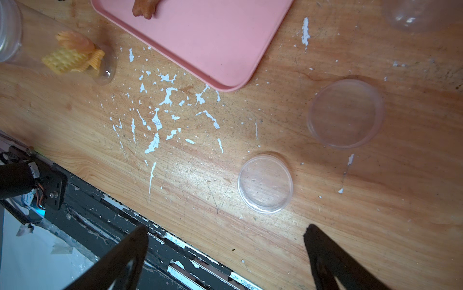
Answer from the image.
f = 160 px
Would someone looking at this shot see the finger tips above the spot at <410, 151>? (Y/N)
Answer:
N
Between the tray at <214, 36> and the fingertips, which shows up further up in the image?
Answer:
the tray at <214, 36>
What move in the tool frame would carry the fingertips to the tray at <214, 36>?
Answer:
0.7in left, 4.2in up, 7.2in forward
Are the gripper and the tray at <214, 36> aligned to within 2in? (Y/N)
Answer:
N
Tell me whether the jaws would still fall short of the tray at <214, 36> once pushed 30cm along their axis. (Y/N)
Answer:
N
